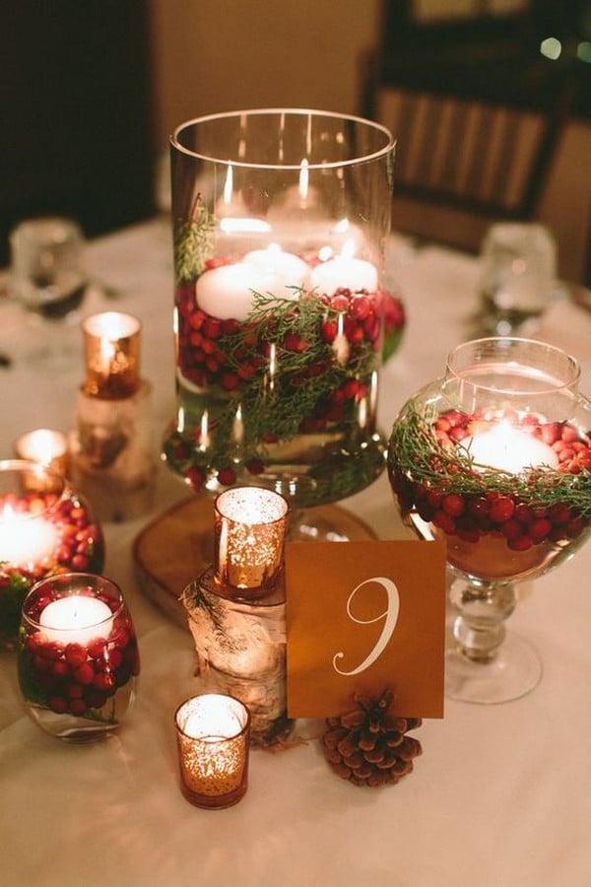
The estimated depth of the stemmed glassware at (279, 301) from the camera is 109.0 cm.
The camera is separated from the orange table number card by 104.0 cm.
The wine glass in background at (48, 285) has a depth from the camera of 159.4 cm.
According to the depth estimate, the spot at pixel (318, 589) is 102.3 cm from the camera.
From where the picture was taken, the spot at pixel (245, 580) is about 104.1 cm away.
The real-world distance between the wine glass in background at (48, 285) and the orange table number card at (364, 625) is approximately 70.8 cm.
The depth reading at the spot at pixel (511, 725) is 109.4 cm.
